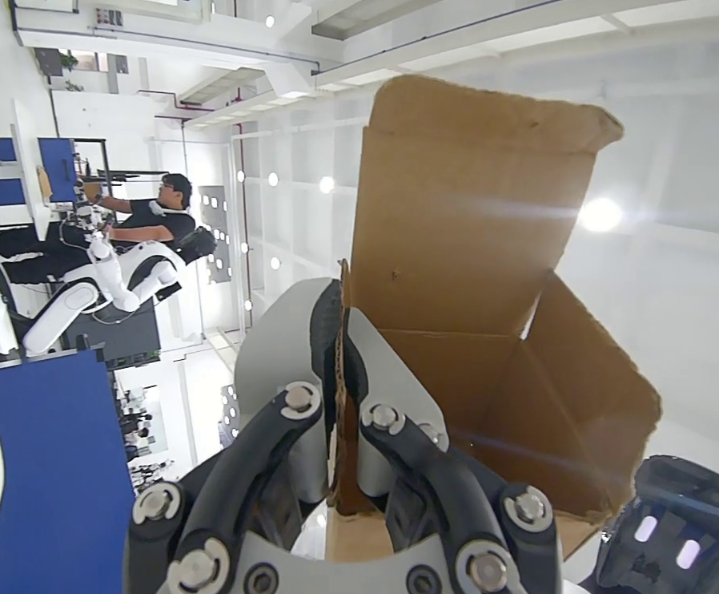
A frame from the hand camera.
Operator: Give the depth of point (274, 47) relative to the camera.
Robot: 645.9 cm
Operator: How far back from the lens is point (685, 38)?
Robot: 387.9 cm
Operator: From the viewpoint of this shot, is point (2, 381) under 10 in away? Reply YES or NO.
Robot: NO
